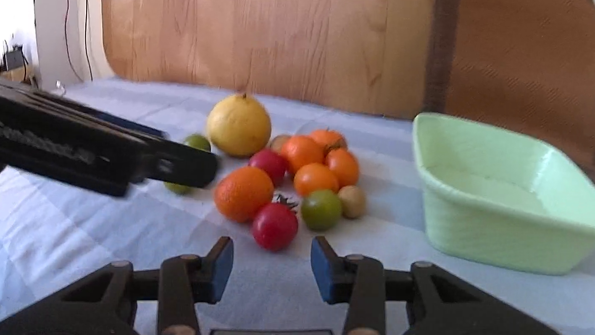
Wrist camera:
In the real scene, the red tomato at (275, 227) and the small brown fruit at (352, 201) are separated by sixty-three millimetres, point to point.
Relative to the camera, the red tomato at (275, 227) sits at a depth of one hundred eighty-one millimetres.
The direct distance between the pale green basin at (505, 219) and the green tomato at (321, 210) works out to one hundred sixteen millimetres.
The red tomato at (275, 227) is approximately twenty-seven millimetres in width.
